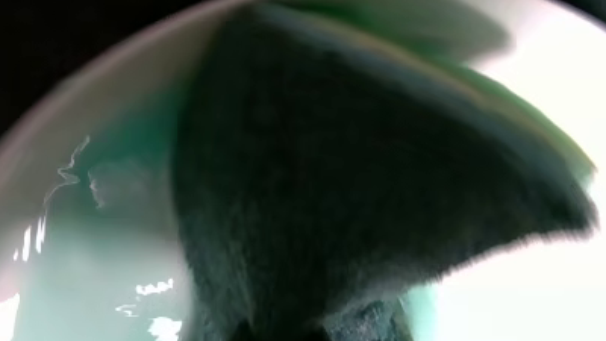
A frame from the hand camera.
**Question:** Please verify whether the lens is less than 50 millimetres from the spot at pixel (x=488, y=64).
**Answer:** No

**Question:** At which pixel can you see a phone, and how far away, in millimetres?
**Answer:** I don't see a phone.

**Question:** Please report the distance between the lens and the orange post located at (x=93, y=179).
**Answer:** This image doesn't seem to have an orange post in it.

**Question:** How far away from the viewer does the spot at pixel (x=190, y=340) sit?
**Answer:** ~109 millimetres

**Question:** Where in the image can you see the cloth?
**Answer:** (x=350, y=158)

